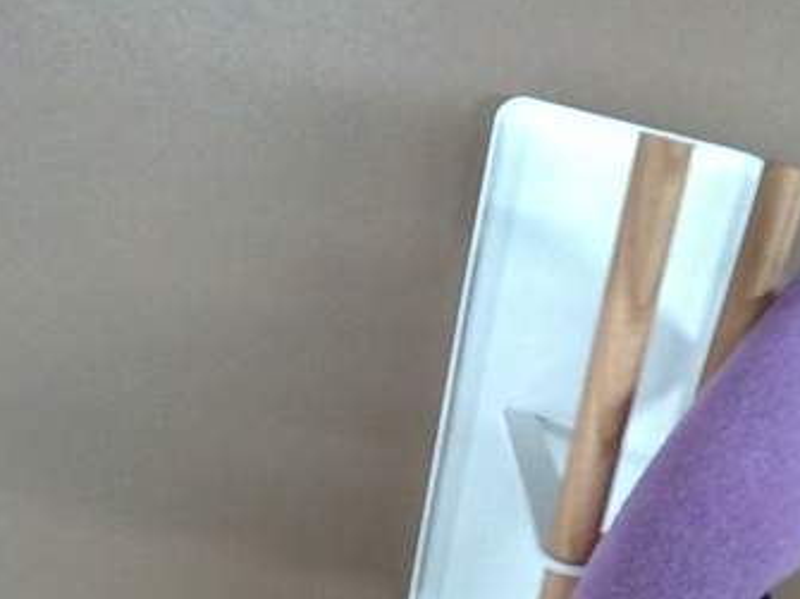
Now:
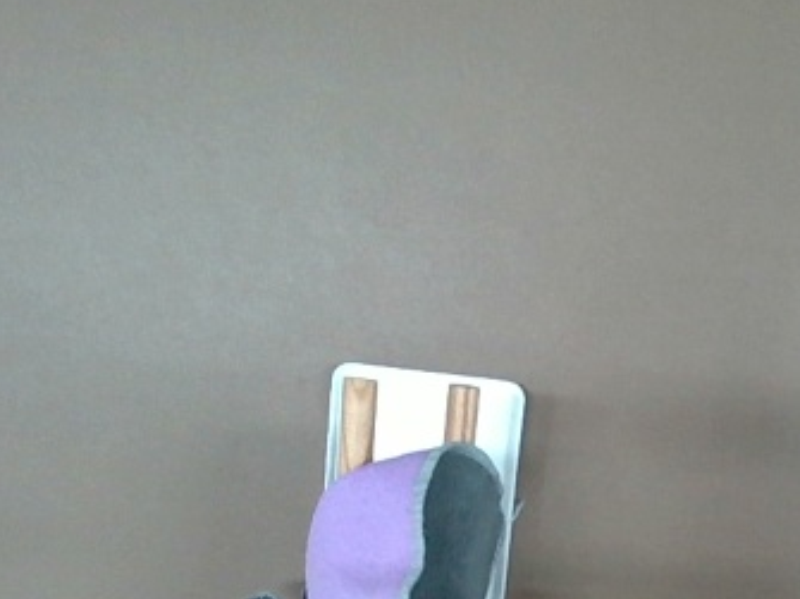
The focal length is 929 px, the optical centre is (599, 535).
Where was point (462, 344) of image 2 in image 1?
[674, 92]
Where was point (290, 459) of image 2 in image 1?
[411, 236]
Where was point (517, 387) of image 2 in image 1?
[754, 164]
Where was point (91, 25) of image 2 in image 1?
out of view
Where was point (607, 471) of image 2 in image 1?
out of view
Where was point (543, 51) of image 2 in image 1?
out of view
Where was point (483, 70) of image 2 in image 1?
out of view
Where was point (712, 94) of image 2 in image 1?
out of view
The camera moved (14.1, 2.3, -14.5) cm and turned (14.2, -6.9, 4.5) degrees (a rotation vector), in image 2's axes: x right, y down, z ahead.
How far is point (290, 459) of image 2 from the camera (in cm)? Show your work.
Match in image 1: (411, 236)
Lens distortion: small
Without the rotation = (411, 236) rotated by (-14.2, 6.9, -4.5) degrees = (519, 489)
Disparity in x = 519 - 290 = 229 px
Pixels from centre = 519 - 599 = -80 px
Depth = (focal length * move right - pixels from centre * move ahead) / disparity = (929 * 14.1 - (-80) * (-14.5)) / 229 = (13098.9 - 1160) / 229 = 11938.9 / 229 = 52.1 cm
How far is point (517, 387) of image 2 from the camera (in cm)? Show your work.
Match in image 1: (754, 164)
Lens distortion: small
Without the rotation = (754, 164) rotated by (-14.2, 6.9, -4.5) degrees = (838, 391)
Disparity in x = 838 - 517 = 321 px
Pixels from centre = 838 - 599 = 239 px
Depth = (focal length * move right - pixels from centre * move ahead) / disparity = (929 * 14.1 - 239 * (-14.5)) / 321 = (13098.9 - (-3465.5)) / 321 = 16564.4 / 321 = 51.6 cm
